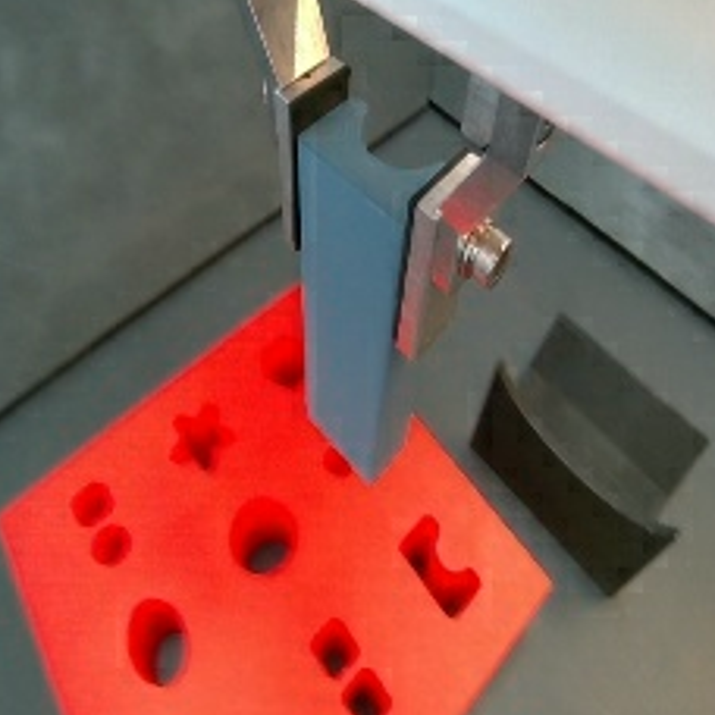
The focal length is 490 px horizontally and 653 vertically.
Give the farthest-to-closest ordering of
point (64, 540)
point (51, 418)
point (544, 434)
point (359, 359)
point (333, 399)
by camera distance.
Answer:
point (51, 418) > point (544, 434) > point (64, 540) > point (333, 399) > point (359, 359)

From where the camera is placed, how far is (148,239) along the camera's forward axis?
407 mm

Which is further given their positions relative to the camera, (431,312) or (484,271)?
(431,312)

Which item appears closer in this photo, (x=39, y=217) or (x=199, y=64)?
(x=39, y=217)

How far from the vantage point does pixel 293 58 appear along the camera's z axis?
0.398ft

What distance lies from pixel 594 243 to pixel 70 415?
0.48 metres

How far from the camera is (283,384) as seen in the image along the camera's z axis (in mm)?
370

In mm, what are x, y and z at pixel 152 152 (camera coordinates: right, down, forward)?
(-172, -129, 404)

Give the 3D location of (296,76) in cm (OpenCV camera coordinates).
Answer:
(-1.5, -5.3, 12.4)

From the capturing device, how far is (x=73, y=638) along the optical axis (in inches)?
9.56

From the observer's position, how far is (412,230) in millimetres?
114

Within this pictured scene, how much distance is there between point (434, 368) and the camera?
0.40m

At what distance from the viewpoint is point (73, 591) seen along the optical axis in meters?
0.25

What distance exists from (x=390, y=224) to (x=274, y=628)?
0.643 ft

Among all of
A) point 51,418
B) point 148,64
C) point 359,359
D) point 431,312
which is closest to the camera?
point 431,312

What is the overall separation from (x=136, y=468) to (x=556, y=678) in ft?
0.89

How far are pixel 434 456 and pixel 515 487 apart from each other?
3.13 inches

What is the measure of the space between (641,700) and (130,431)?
1.093ft

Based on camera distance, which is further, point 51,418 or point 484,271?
point 51,418

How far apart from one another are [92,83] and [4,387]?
0.19 meters

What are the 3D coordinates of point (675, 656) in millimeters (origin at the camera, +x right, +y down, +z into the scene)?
(195, 138, 307)

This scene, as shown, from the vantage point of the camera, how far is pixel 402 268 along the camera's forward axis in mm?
120

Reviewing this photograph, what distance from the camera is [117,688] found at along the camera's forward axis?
0.23m
